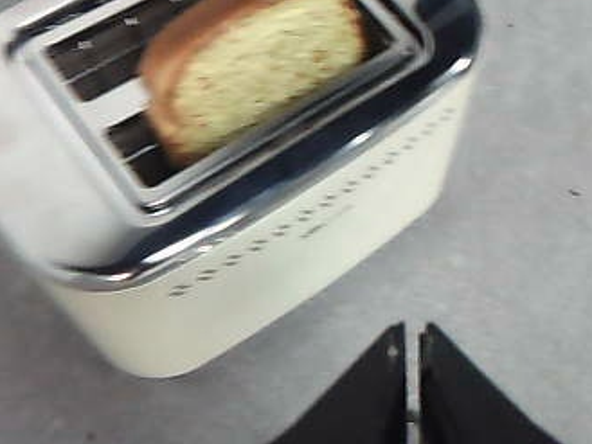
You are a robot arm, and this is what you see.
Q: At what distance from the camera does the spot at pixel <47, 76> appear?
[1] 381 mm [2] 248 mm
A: [1] 381 mm
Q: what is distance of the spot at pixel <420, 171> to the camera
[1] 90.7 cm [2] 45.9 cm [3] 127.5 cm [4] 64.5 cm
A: [2] 45.9 cm
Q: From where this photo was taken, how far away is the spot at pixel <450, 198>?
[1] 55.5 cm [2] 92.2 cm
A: [1] 55.5 cm
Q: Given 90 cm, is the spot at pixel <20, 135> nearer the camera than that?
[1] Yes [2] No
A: [1] Yes
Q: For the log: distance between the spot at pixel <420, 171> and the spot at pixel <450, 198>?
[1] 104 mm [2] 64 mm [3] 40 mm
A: [1] 104 mm
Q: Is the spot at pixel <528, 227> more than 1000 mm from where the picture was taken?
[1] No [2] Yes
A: [1] No
